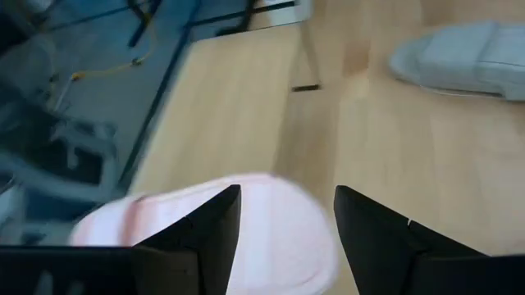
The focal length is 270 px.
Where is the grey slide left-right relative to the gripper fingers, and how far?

right: 27.2 cm

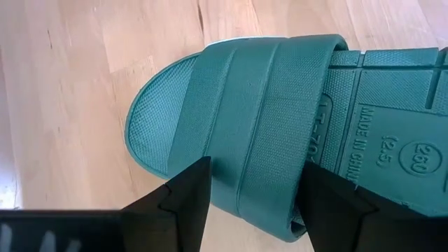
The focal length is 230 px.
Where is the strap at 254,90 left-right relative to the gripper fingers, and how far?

right: 0.3 cm

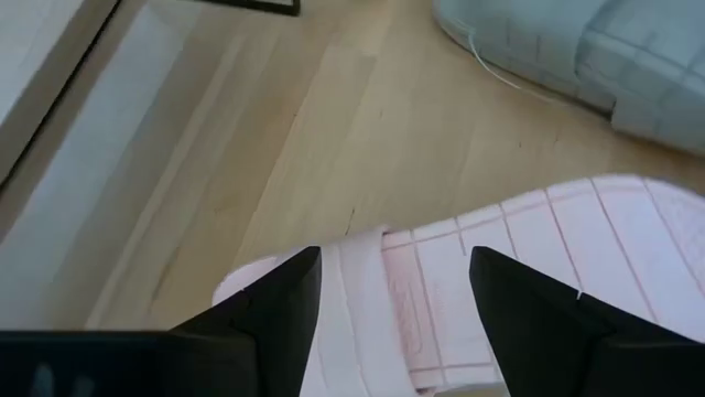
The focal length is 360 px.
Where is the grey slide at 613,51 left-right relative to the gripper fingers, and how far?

right: 14.6 cm

